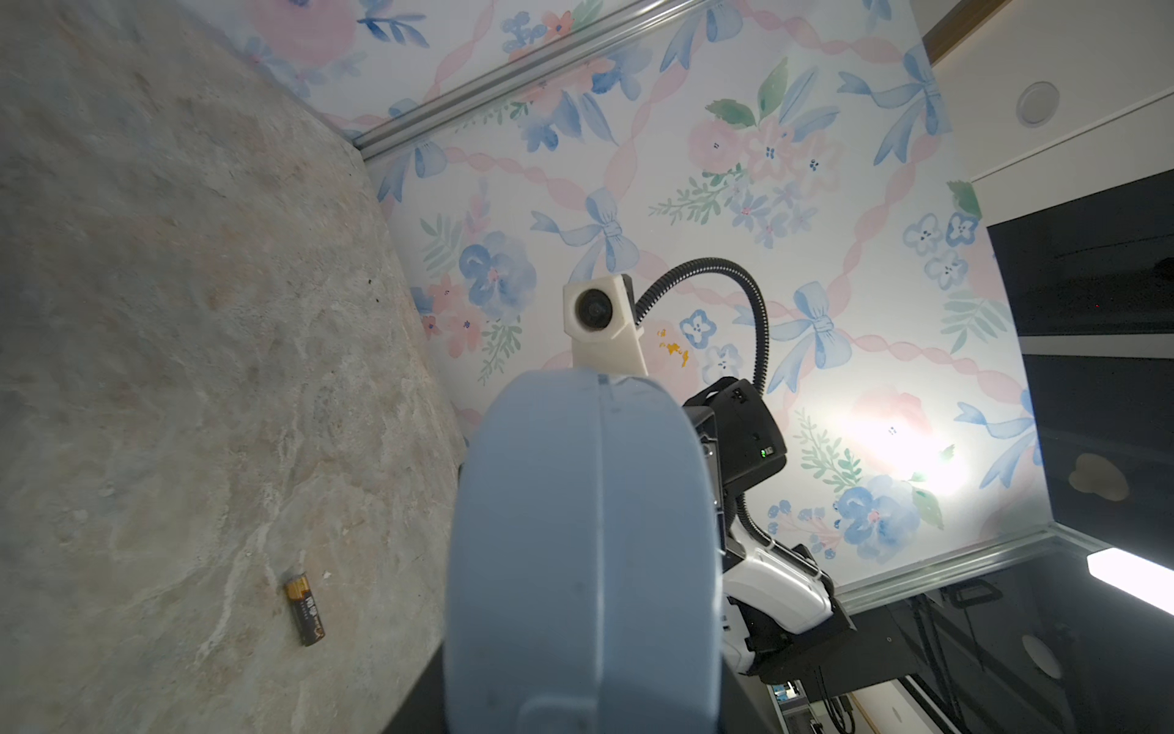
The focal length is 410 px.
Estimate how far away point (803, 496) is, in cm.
74.0
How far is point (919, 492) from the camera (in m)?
0.721
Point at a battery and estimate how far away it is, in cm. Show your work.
Pixel: (307, 620)
Edge pixels: (294, 578), (314, 642)
Size in pixels = sqrt((314 - 294)**2 + (642 - 578)**2) = 67 px
True size ~ 4.9 cm
Distance from the camera = focal length * true size / size in pixels = 410 * 4.9 / 67 = 30.0 cm
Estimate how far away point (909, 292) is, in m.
0.696
